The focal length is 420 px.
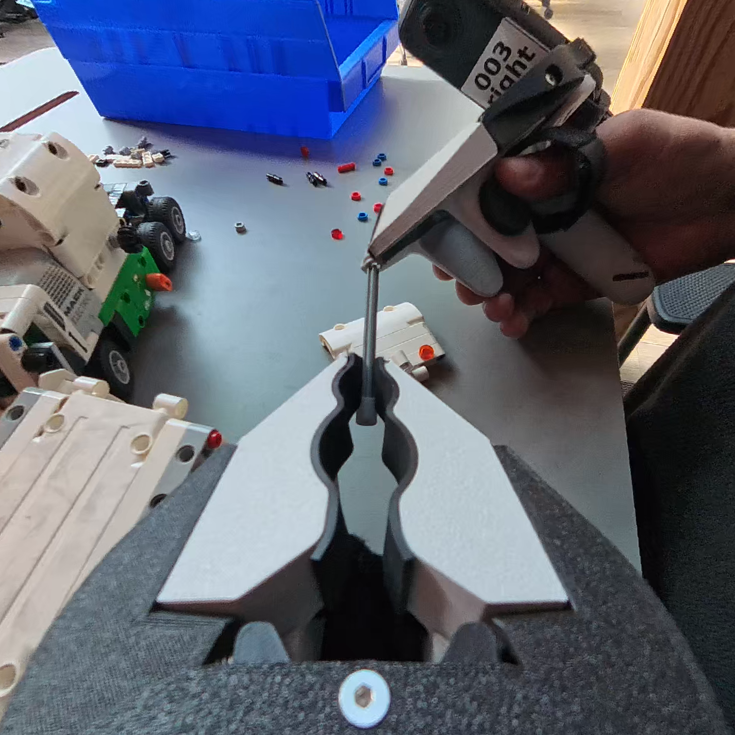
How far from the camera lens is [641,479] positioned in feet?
0.631

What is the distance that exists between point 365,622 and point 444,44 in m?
0.288

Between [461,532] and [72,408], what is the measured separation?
134 millimetres

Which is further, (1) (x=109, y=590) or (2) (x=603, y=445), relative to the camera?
(2) (x=603, y=445)

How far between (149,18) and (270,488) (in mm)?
470

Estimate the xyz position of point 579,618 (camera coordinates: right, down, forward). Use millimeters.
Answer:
(32, 38, 58)

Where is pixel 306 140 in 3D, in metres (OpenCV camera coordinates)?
(-0.058, -0.216, 0.430)

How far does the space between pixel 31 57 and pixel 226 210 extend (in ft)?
1.795

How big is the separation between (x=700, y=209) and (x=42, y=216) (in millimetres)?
296

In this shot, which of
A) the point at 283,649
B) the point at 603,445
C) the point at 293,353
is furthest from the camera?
the point at 293,353

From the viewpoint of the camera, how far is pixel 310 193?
36.3 cm

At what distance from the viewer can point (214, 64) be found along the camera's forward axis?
15.89 inches

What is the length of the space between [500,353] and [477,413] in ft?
0.149

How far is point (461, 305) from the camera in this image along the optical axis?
264mm

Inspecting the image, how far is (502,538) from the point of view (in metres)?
0.071

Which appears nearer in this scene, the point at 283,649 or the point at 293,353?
the point at 283,649

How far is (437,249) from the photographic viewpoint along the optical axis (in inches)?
7.75

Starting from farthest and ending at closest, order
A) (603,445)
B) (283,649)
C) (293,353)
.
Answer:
(293,353) > (603,445) > (283,649)

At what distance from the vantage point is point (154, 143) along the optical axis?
43.6 centimetres

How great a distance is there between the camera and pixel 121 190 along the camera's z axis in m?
0.301

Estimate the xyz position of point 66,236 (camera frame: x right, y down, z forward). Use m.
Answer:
(-0.130, -0.055, 0.189)

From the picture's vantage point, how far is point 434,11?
9.20 inches
